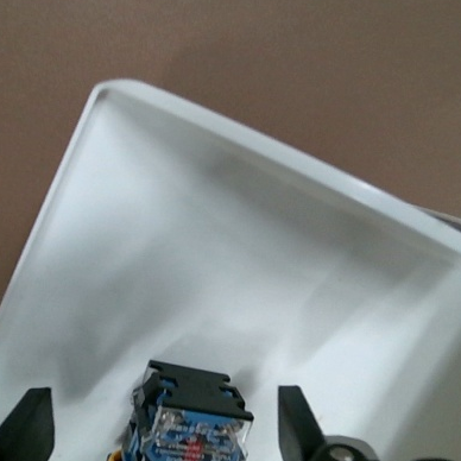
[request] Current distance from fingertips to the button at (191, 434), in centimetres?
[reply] Something like 1.7 centimetres.
